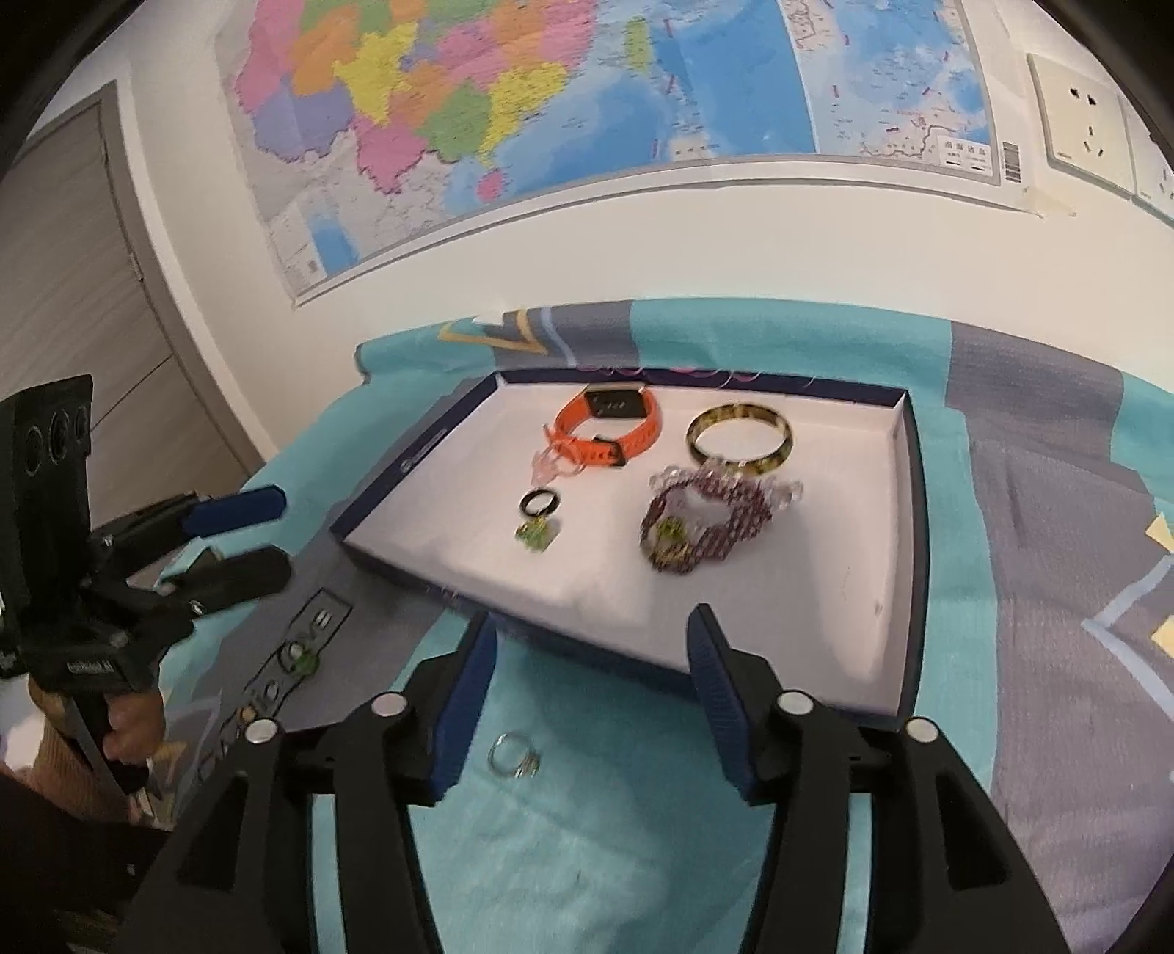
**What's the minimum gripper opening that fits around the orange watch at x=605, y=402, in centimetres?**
Something like 7.0 cm.

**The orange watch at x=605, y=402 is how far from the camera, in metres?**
Looks like 0.291 m.

